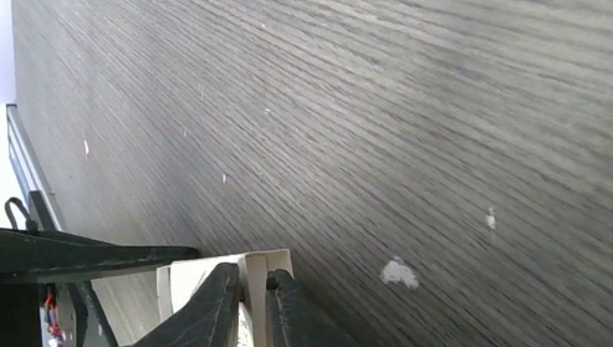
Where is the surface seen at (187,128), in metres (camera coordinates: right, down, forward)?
(-0.046, -0.017, 0.206)

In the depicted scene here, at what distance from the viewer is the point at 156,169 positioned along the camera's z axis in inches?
9.37

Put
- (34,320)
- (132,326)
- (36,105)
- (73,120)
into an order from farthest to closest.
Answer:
(36,105), (73,120), (132,326), (34,320)

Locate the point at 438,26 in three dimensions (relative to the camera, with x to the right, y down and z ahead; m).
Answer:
(0.024, -0.027, 0.105)

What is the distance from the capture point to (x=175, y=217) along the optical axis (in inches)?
8.75

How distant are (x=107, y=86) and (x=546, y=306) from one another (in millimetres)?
255

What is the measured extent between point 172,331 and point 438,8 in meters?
0.077

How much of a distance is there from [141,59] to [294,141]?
12.5 cm

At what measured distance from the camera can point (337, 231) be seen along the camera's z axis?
0.135 m

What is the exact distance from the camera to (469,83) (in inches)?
3.95

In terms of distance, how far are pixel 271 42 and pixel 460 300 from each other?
0.283ft

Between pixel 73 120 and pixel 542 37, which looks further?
pixel 73 120

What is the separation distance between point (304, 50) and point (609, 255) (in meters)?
0.085

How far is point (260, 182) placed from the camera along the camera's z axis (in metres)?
0.163

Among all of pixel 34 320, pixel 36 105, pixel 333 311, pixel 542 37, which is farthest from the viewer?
pixel 36 105

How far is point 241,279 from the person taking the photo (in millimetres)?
141

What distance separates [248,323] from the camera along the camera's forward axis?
0.138 m

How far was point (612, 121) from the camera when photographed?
0.081 metres

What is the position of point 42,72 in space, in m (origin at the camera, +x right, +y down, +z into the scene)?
(-0.224, -0.085, 0.445)

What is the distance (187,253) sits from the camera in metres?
0.198

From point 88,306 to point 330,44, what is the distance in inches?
12.80

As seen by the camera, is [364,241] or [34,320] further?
[34,320]

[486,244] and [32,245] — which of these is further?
[32,245]
